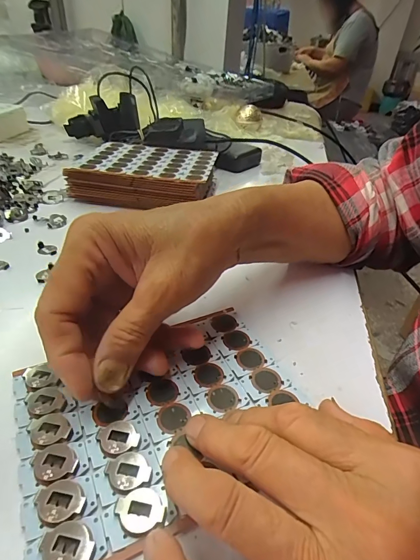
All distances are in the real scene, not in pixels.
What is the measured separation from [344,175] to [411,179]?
5.5 centimetres

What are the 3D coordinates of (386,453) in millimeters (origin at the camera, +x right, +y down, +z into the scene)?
(60, 59, 119)

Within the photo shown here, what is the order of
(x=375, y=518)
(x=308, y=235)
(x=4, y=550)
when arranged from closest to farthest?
1. (x=375, y=518)
2. (x=4, y=550)
3. (x=308, y=235)

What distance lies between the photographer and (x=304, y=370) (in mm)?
226

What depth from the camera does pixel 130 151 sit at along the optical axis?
44.8 cm

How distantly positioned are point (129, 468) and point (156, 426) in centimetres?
2.6

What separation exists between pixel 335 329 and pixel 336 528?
166 mm

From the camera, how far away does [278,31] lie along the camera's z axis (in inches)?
70.38

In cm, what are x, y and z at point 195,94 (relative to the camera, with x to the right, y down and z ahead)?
(-2.9, -37.8, 71.1)

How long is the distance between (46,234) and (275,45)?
1758mm

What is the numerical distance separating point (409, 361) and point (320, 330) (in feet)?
0.195

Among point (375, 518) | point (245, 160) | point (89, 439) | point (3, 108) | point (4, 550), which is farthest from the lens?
point (3, 108)

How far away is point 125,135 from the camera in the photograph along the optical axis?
564 mm

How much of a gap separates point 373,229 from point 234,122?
0.483m

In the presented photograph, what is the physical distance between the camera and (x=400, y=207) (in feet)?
0.960

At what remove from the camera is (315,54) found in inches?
92.21

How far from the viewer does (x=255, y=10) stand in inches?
57.03

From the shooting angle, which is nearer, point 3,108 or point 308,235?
point 308,235

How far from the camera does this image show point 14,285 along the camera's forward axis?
280 millimetres

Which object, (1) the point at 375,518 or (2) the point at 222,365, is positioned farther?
(2) the point at 222,365

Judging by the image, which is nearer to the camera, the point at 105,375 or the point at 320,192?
the point at 105,375

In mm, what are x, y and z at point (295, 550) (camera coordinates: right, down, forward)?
(26, 83, 108)

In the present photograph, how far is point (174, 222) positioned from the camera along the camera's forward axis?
18.9 centimetres
